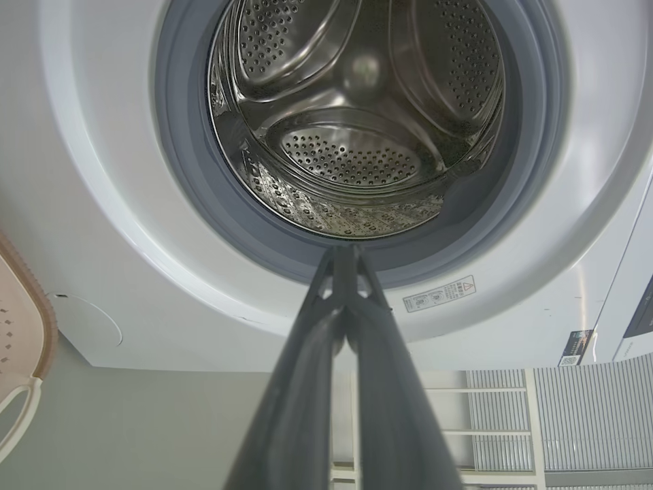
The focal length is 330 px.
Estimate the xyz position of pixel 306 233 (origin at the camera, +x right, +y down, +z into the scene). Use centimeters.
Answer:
(-2.6, -1.4, 43.0)

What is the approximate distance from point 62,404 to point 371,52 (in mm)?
763

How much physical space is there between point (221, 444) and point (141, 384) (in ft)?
1.199

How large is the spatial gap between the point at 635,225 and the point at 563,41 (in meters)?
0.179

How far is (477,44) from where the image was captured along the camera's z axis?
0.519 meters

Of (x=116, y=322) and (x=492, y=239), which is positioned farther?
(x=116, y=322)

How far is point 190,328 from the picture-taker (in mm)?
444

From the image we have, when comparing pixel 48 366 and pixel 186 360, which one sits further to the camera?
pixel 186 360

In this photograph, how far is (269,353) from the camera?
17.83 inches

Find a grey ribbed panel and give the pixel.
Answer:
(651, 401)

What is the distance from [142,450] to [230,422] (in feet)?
1.069

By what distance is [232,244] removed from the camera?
14.83 inches

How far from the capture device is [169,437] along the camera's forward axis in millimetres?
747

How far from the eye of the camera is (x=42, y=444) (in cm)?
49.5

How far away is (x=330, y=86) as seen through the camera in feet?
2.076

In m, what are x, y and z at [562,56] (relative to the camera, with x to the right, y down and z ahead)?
(0.175, -0.140, 0.229)

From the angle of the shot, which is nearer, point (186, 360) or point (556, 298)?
point (556, 298)

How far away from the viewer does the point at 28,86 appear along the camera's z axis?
0.284m
